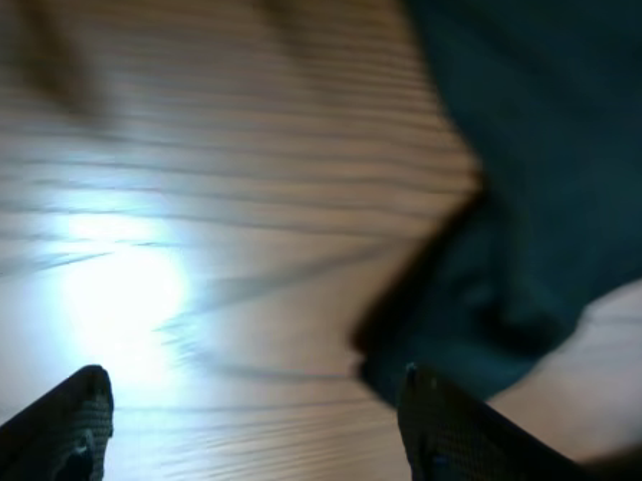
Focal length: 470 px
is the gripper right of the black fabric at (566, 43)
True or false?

False.

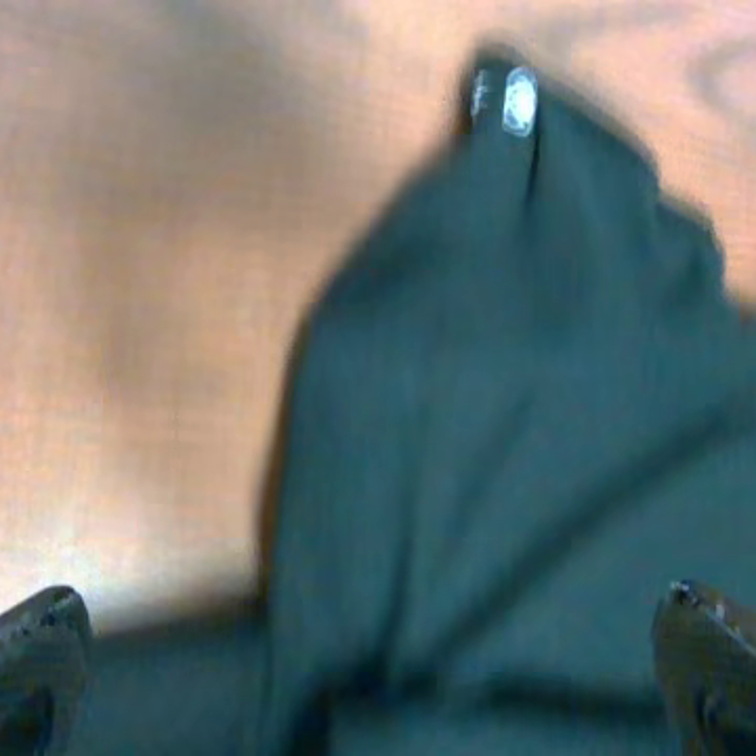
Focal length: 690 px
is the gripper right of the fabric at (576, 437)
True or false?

False.

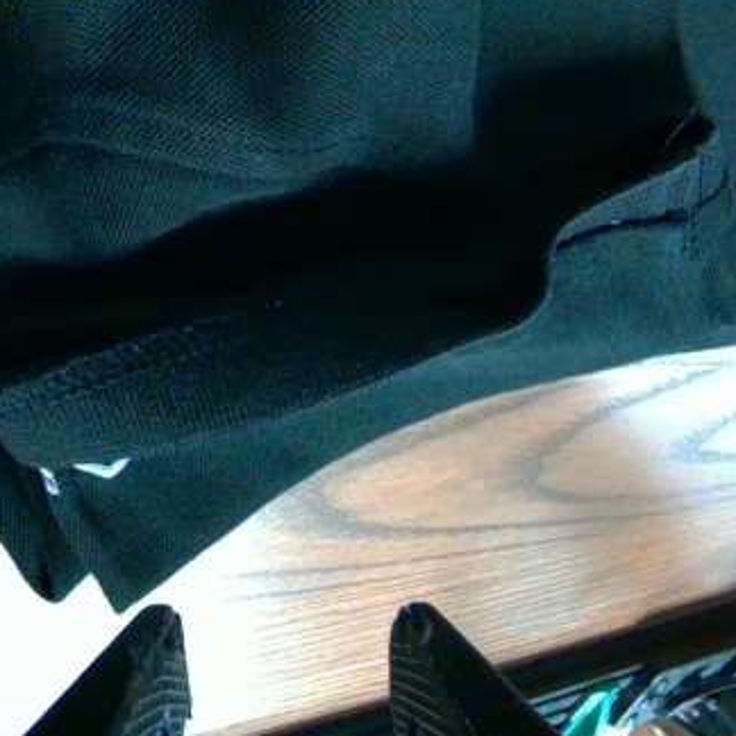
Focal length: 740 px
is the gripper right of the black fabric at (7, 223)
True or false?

True.

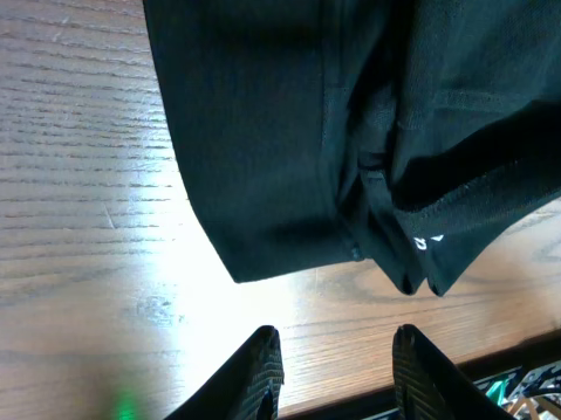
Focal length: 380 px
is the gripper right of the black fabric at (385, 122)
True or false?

False.

